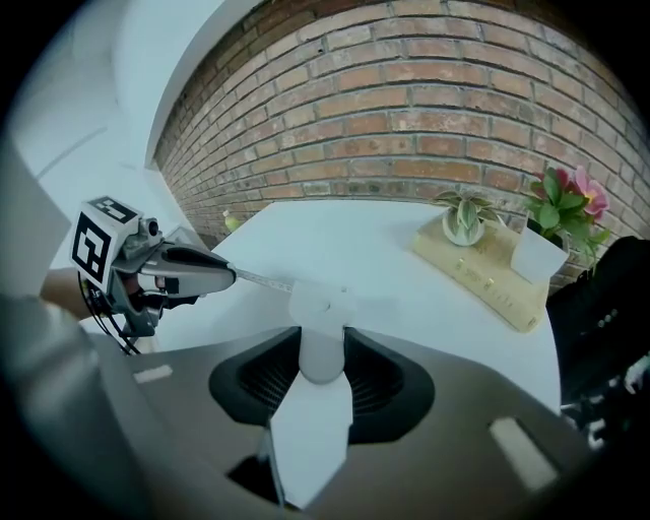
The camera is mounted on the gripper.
Of point (360, 283) and point (275, 348), which one is farther from the camera?
point (360, 283)
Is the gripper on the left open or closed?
The gripper on the left is closed.
Given 2 inches, is the white tape measure case located at (320, 317) nearer the camera than that?
no
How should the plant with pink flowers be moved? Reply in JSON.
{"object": "plant with pink flowers", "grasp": "hold the pot, not the blooms", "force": "gentle", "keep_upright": true}
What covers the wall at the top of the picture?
The wall at the top is covered in reddish-brown bricks.
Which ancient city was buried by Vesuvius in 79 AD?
Pompeii was buried by the eruption of Vesuvius in 79 AD.
how far is point (309, 236) from point (360, 283) in real life
Report lengths in inches. Digits only.
7.3
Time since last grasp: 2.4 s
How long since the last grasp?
It has been 2.4 s since the last grasp.
For point (251, 236) and point (428, 333), how much farther from the camera is the first? Report lengths in inches. Digits only.
11.2
